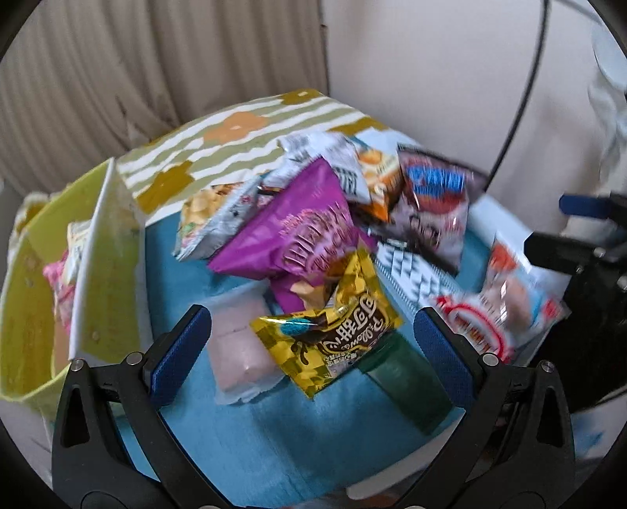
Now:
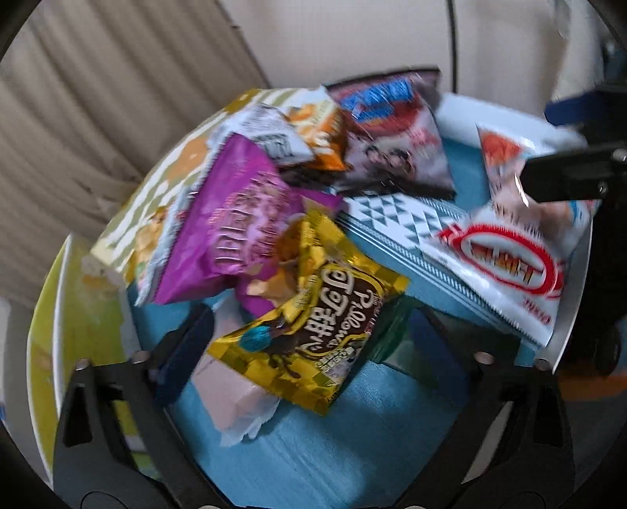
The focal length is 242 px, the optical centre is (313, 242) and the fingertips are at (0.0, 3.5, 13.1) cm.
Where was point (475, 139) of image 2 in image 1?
[489, 240]
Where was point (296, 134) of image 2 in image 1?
[362, 175]
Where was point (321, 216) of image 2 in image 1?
[365, 254]
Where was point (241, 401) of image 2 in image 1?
[251, 370]
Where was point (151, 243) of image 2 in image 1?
[206, 210]
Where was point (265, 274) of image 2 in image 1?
[315, 282]
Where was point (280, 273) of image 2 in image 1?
[323, 285]
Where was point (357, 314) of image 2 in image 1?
[368, 333]
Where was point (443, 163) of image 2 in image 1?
[459, 248]
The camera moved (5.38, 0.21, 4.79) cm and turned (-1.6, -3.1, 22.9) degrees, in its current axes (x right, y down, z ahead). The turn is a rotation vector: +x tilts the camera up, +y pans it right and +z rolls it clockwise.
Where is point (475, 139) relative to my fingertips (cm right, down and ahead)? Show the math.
Match in image 1: (489, 240)
Lens distortion: too large to triangulate
Estimated depth: about 18.2 cm
Right of the camera: about 15.8 cm
Down from the camera: about -10.0 cm
Offset = (right, down, depth) - fingertips = (15.8, -10.0, 18.2) - (0.0, 3.5, 13.1) = (15.8, -13.5, 5.1) cm
Would the fingertips close on that exact spot? no
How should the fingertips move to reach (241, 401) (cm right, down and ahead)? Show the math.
Match in image 1: (251, 370)
Lens distortion: too large to triangulate
Estimated depth: about 14.6 cm
Right of the camera: about -5.5 cm
Down from the camera: about 12.0 cm
Offset = (right, down, depth) - fingertips = (-5.5, 12.0, 14.6) - (0.0, 3.5, 13.1) = (-5.5, 8.5, 1.5) cm
Would the fingertips close on that exact spot? no
